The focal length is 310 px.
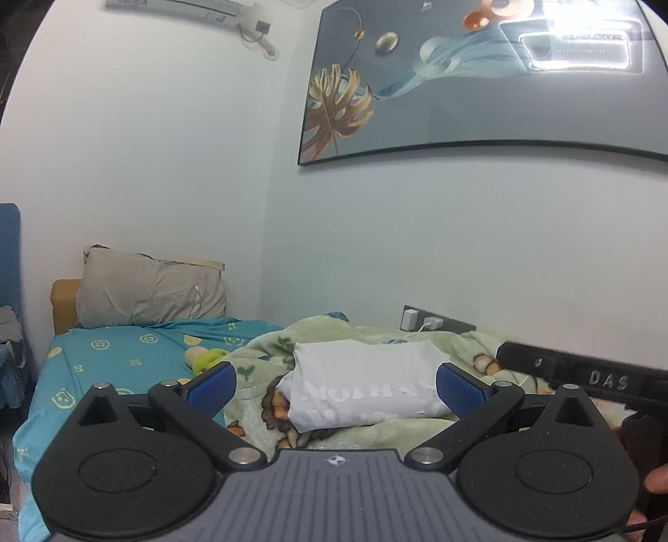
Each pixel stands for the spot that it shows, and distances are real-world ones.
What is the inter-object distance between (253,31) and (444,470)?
1989 mm

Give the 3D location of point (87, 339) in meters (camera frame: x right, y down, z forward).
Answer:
(-0.910, 0.181, 0.852)

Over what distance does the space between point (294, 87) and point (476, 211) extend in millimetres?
1230

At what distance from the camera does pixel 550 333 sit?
63.2 centimetres

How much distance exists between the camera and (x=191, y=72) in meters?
1.148

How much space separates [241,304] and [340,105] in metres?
1.106

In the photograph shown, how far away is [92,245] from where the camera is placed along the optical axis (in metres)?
1.023

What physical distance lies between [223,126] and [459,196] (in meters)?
1.204

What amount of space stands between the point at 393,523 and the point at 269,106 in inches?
71.40

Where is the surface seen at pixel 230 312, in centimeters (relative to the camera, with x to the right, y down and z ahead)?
(-56.1, 11.9, 157.6)

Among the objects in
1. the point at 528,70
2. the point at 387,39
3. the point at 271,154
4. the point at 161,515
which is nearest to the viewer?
the point at 161,515

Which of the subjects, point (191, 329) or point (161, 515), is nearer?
point (161, 515)

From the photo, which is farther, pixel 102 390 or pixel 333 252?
pixel 333 252

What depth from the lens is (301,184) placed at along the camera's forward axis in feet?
4.484

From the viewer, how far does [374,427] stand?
1.373ft

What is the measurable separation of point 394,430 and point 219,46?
183.0 cm

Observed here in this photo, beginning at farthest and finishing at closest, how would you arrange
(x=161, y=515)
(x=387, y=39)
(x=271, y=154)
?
(x=271, y=154) → (x=387, y=39) → (x=161, y=515)

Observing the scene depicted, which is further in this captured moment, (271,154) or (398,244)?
(271,154)

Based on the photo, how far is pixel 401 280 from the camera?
991mm

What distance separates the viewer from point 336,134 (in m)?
1.153

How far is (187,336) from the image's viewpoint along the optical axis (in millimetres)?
1078

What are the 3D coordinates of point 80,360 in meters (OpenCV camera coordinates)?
(-0.799, 0.221, 0.704)

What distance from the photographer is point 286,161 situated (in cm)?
145.4
